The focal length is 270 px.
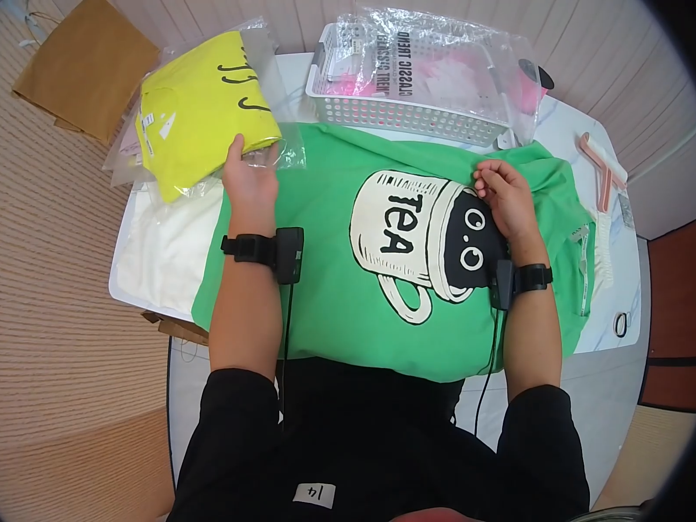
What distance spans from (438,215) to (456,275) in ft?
0.29

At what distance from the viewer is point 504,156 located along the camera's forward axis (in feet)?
1.22

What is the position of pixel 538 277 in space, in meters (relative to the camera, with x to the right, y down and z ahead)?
(0.257, 0.022, 0.293)

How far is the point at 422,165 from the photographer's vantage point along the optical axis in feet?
1.25

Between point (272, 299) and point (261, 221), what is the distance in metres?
0.10

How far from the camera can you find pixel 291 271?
0.32m

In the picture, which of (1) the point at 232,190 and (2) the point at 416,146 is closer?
(1) the point at 232,190

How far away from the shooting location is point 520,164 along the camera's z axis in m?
0.35

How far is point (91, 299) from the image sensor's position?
22.43 inches

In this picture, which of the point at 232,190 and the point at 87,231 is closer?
the point at 232,190

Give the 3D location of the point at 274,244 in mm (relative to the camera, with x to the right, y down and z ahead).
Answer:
(-87, -19, 313)

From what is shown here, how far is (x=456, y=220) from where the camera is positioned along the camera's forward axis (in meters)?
0.37

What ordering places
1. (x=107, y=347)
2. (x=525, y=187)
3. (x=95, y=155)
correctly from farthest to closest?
(x=107, y=347) → (x=95, y=155) → (x=525, y=187)

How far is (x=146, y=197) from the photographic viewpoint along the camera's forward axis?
385 mm

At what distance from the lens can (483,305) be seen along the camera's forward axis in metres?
0.34

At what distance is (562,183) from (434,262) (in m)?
0.28

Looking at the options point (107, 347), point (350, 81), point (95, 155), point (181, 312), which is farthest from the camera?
point (107, 347)

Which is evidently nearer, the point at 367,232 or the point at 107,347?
the point at 367,232

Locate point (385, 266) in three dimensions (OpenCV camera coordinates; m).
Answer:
(0.051, 0.007, 0.363)

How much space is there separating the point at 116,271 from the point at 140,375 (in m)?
0.78

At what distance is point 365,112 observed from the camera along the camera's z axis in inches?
14.75

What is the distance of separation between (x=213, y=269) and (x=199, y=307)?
2.44 inches

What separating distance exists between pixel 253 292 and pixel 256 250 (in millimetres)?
50
